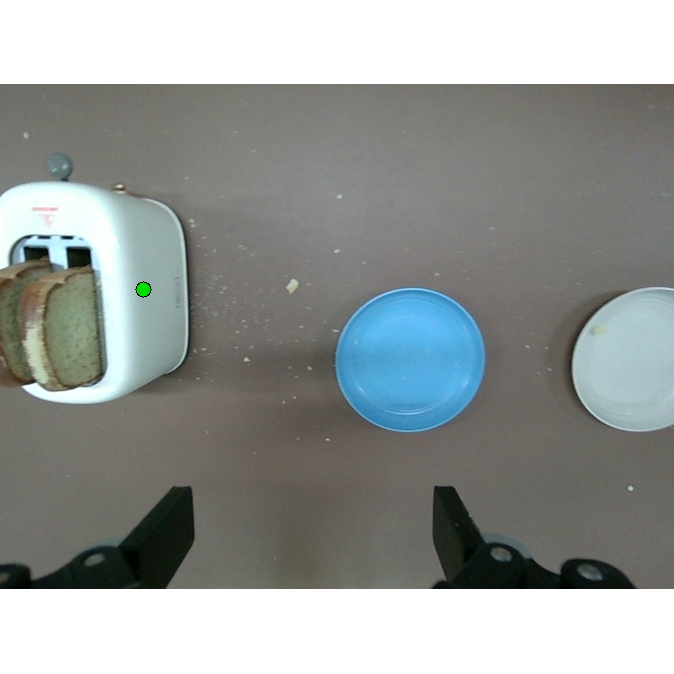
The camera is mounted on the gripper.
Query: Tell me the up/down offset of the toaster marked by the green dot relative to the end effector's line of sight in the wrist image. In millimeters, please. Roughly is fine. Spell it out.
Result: up by ninety-three millimetres
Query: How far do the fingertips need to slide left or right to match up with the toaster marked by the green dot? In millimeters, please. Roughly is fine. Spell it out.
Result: left by one hundred ninety-seven millimetres
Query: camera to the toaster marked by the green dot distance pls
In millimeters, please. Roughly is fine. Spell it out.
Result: four hundred twenty-seven millimetres
